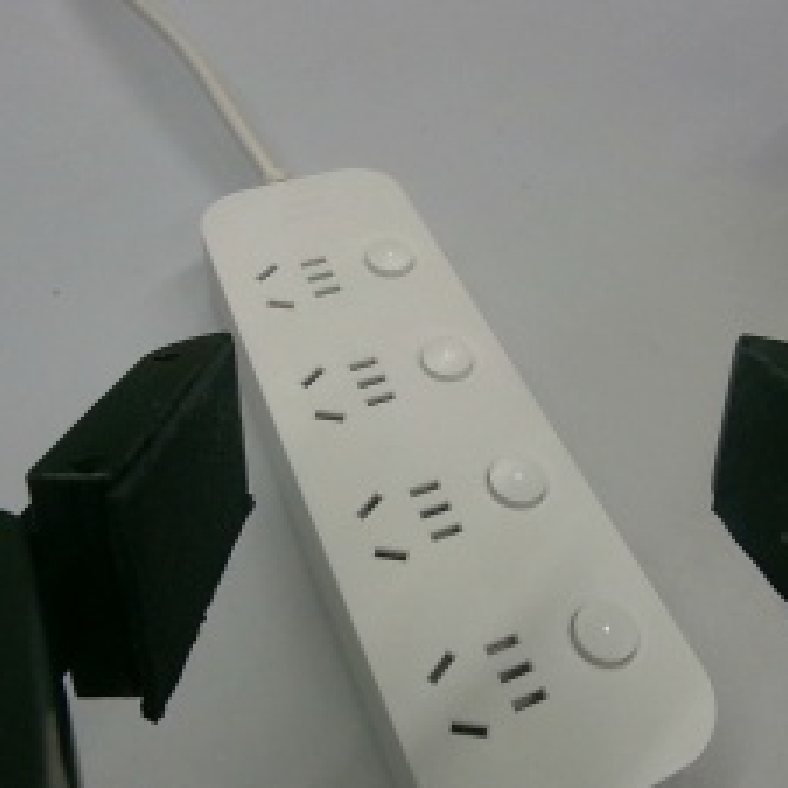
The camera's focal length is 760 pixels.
Prompt: Is the width of the round button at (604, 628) shorter than 26 mm?
Response: yep

Prompt: camera fixed. does the round button move left or right to get centred horizontally?
Response: left

